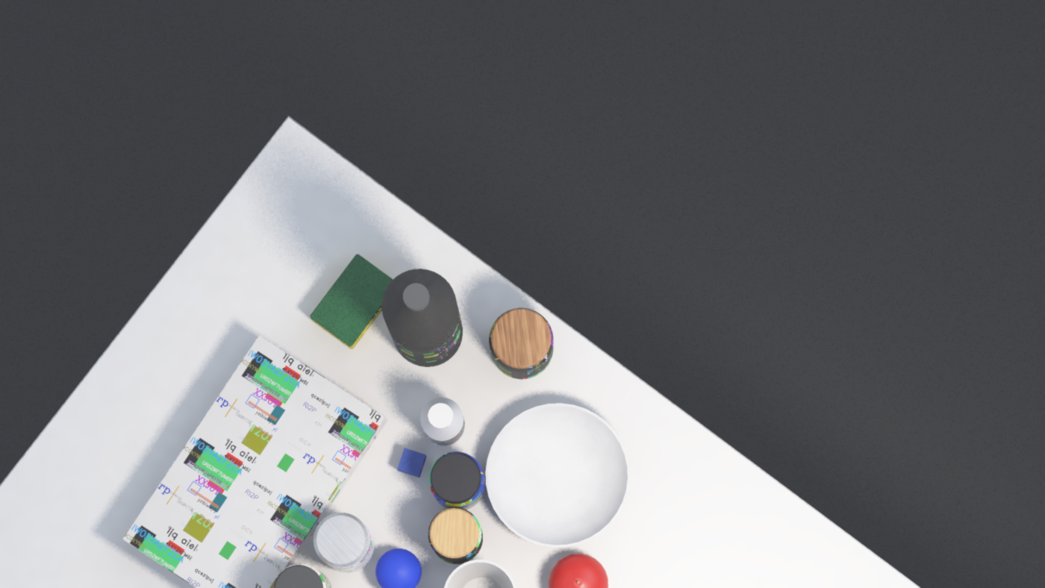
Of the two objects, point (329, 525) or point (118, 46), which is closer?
point (329, 525)

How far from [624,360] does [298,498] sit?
95.3cm

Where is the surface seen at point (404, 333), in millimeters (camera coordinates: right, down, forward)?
(-137, 46, 3388)

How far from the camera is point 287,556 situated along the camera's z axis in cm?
354.4

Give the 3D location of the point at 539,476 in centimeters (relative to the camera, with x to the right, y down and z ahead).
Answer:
(2.1, 22.6, 360.3)

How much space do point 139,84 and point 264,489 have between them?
3.607 feet

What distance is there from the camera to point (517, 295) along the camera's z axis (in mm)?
3640

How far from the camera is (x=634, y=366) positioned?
4391mm

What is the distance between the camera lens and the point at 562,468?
3.604 meters

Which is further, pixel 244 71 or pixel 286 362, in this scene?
pixel 244 71

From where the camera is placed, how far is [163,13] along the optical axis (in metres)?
4.478

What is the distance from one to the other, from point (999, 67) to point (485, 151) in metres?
0.796

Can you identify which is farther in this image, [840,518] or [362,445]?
[840,518]

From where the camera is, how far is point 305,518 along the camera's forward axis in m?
3.550

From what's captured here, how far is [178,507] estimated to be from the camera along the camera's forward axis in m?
3.554

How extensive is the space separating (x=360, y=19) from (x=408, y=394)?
101.6 centimetres

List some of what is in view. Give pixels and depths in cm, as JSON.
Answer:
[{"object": "ball", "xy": [398, 569], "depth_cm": 353.5}, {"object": "cube", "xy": [412, 463], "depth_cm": 358.3}]

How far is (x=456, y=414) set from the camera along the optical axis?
3.524 meters
